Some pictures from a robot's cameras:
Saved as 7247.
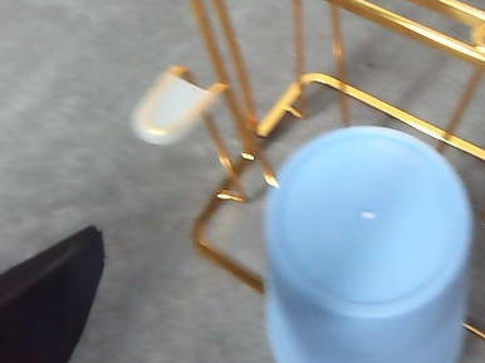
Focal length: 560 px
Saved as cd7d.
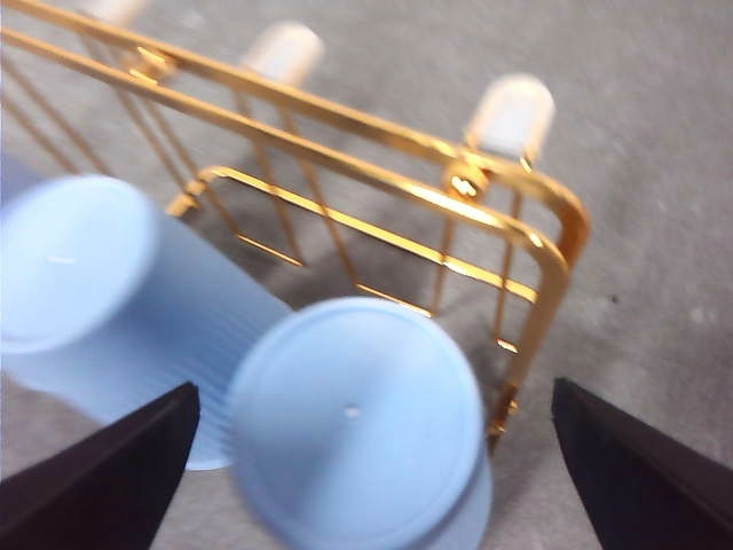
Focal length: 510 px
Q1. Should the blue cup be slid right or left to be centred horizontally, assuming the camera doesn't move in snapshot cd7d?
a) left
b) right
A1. b) right

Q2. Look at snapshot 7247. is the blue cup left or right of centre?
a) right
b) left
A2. a) right

